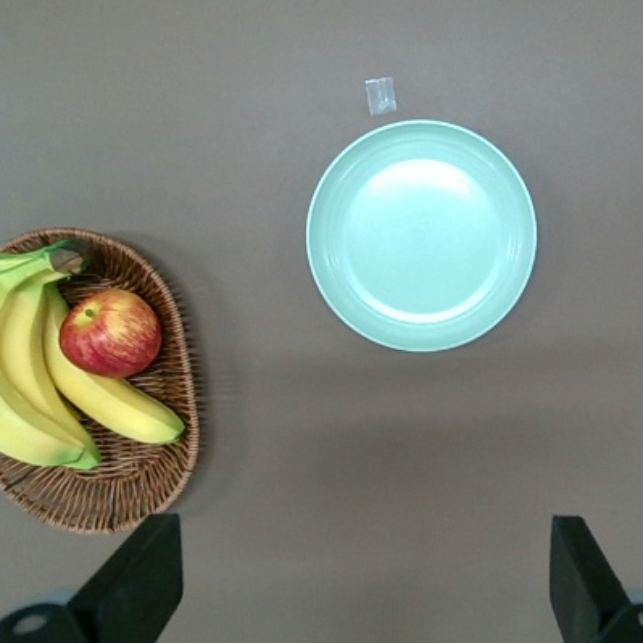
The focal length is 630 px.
Which way must the red apple move to reach the pale mint-green plate seen at (423, 213), left or right?
right
Does pushing the gripper 0.17m ahead make its fingertips undershoot the pale mint-green plate seen at (423, 213)? Reply YES or NO.
YES
As seen in the frame, should the red apple be carried up or down to reach the pale mint-green plate seen at (423, 213)?
up
Does 0.47m of forward motion overshoot the red apple, in terms of where the gripper's fingertips end up? Reply YES or NO.
YES
